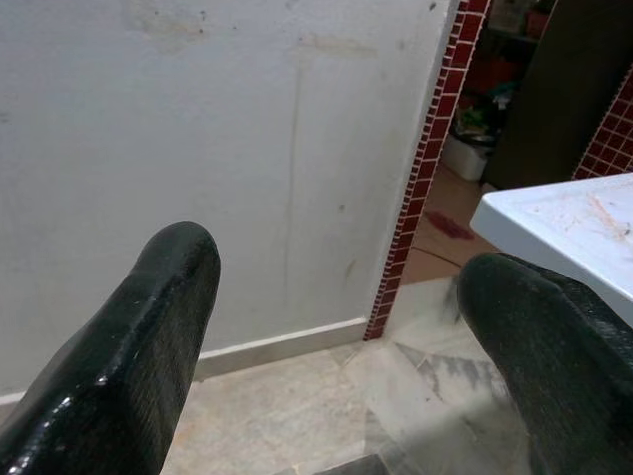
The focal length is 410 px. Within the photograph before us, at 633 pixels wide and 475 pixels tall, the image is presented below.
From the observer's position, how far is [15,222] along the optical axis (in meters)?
0.685

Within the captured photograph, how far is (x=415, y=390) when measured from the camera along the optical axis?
1.116 metres

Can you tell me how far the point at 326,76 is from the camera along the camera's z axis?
0.768 metres

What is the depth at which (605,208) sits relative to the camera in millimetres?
521

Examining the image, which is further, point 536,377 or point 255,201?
point 255,201

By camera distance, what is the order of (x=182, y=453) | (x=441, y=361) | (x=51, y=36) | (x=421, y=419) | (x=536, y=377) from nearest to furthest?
(x=536, y=377) → (x=51, y=36) → (x=182, y=453) → (x=421, y=419) → (x=441, y=361)

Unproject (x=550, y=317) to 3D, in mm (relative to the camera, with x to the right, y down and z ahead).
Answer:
(42, 14, 72)

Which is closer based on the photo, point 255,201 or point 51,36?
point 51,36

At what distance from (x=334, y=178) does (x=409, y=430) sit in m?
0.655

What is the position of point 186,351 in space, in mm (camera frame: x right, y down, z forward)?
(-25, 22, 79)

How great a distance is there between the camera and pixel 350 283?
1094 millimetres

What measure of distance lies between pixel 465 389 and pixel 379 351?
25.9cm

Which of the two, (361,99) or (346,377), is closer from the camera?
(361,99)

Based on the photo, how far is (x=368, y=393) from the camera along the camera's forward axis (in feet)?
3.572

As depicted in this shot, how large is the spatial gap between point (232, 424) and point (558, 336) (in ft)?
3.376

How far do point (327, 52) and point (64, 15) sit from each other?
41.2cm

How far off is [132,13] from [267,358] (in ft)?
2.798

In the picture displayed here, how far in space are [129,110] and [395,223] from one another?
0.637 meters

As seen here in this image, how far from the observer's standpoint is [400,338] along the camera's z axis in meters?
1.261

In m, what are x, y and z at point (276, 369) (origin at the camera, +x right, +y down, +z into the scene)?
(-0.110, 0.362, 1.111)

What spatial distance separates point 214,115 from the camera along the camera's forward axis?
2.374 feet

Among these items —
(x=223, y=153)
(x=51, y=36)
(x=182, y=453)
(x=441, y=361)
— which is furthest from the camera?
(x=441, y=361)

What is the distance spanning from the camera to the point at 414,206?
0.997 metres
